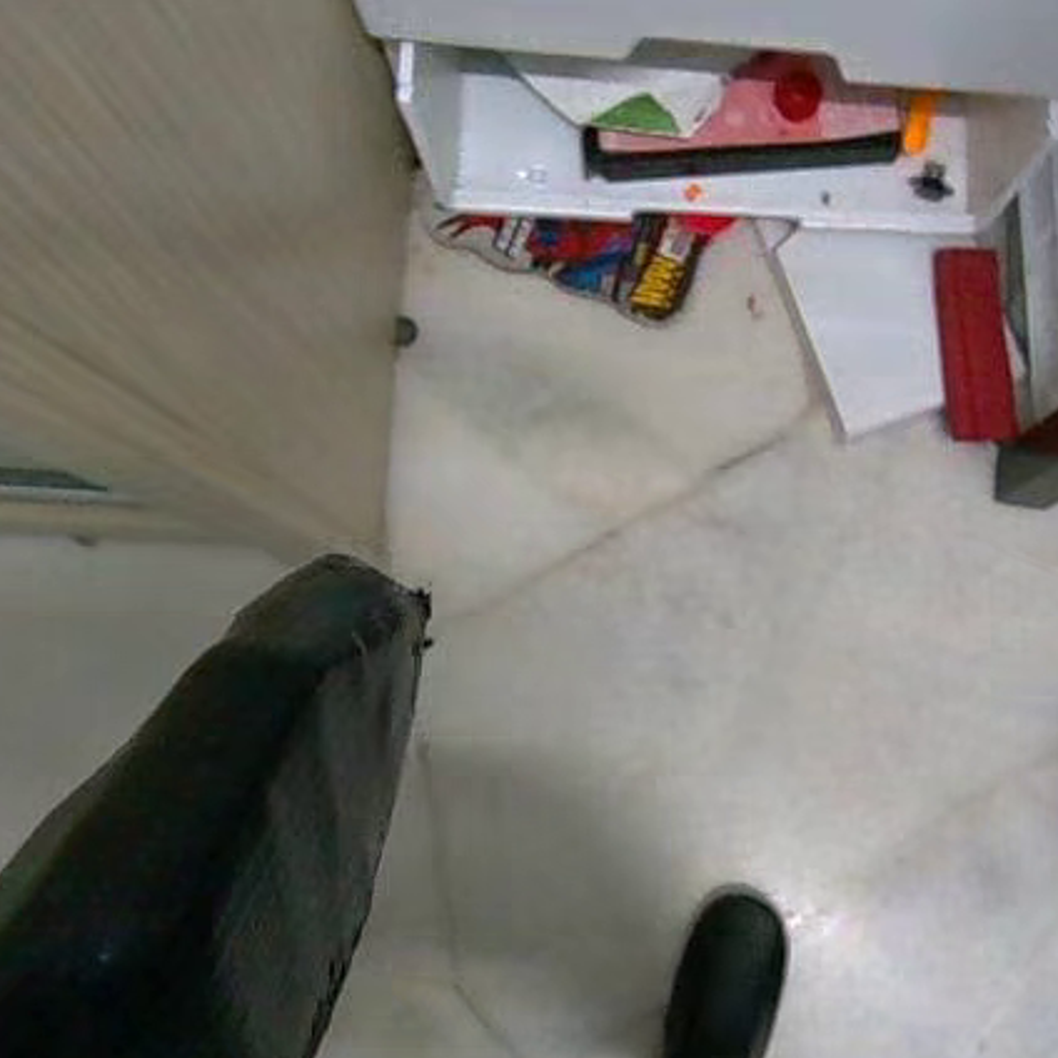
What's the grasp width for the white sheet at column 869, row 325?
[A] 39.4cm [B] 24.5cm [C] 9.5cm [D] 15.3cm
=> C
Now find how far the colourful wrapper at column 610, row 255 is from the bottom drawer at column 622, row 198.
[A] 20.7cm [B] 4.7cm [C] 9.8cm [D] 2.2cm
=> B
Along its longest axis, how long is the white sheet at column 869, row 325?
[A] 29.5cm [B] 14.0cm
=> B
